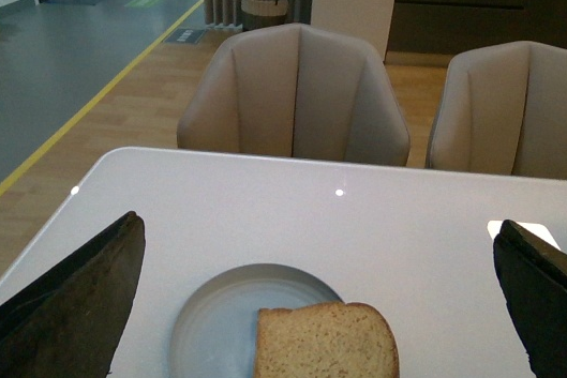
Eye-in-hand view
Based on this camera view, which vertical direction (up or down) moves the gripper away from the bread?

up

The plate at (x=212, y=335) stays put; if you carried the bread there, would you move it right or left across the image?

left

